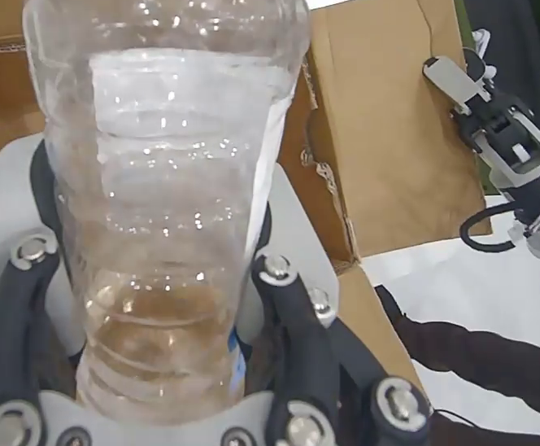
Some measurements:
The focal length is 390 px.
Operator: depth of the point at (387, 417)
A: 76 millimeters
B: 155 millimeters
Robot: A: 76 millimeters
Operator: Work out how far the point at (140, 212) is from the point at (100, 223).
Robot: 11 millimeters.
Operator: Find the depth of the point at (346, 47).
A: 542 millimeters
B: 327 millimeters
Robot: B: 327 millimeters
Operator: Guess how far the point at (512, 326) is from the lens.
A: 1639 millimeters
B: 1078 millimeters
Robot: A: 1639 millimeters
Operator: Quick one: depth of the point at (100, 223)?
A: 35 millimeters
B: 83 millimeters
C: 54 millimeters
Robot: B: 83 millimeters
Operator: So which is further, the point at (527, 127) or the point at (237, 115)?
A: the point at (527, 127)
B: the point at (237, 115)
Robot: A: the point at (527, 127)
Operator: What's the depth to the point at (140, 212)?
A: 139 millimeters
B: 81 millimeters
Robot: B: 81 millimeters
